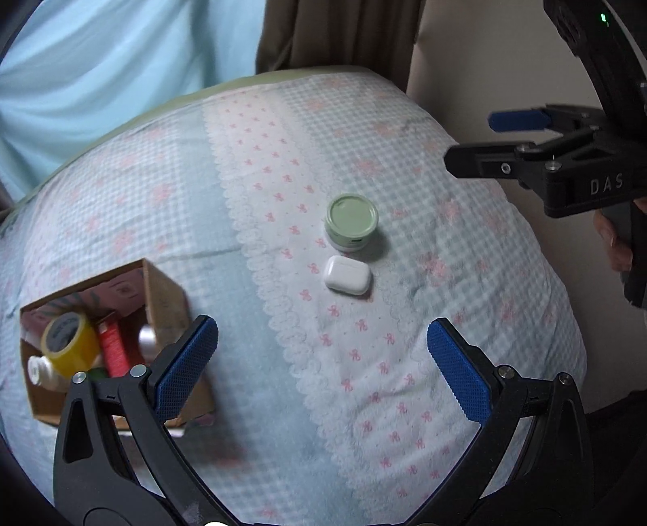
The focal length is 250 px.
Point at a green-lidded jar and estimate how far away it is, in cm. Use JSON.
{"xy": [351, 216], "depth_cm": 31.6}
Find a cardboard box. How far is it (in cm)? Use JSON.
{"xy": [136, 285], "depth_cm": 23.1}
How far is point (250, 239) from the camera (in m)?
0.332
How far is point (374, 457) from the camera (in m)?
0.213
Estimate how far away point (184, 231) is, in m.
0.329
